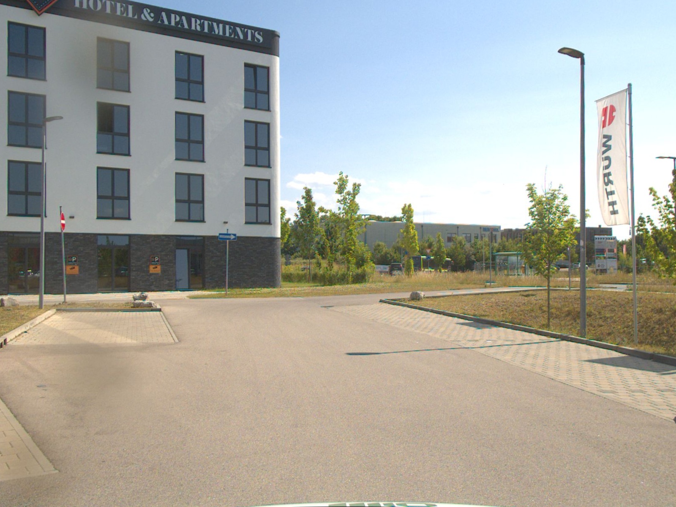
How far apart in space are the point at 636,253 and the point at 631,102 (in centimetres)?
431

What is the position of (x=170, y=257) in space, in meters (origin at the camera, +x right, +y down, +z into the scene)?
(-9.01, 0.20, 36.75)

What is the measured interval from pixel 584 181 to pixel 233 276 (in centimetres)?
2662

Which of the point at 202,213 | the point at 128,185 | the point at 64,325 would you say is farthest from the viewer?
the point at 202,213

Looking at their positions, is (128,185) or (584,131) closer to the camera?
(584,131)

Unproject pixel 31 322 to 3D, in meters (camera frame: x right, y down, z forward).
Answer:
(-7.27, 1.56, 16.26)

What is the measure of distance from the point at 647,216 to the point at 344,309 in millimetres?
10483

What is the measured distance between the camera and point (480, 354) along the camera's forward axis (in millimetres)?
11811

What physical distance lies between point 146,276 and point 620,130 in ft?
80.8

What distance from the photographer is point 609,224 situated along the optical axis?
851 inches

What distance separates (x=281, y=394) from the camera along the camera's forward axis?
26.0ft

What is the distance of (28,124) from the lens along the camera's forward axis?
3326 centimetres

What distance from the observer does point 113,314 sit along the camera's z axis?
808 inches

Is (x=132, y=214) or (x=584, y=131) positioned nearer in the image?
(x=584, y=131)

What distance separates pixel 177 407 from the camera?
286 inches

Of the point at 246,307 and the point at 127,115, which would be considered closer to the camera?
the point at 246,307

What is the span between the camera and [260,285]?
130ft

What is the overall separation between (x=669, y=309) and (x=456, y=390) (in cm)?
1651

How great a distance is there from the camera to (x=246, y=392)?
8044 millimetres

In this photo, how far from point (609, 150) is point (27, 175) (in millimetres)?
26389

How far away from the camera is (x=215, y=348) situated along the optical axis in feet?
39.8

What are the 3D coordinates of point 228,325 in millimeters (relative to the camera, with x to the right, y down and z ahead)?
(-2728, 1706, 17069)

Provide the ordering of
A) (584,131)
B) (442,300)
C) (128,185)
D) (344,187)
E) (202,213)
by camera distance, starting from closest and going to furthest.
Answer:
(584,131), (442,300), (128,185), (202,213), (344,187)
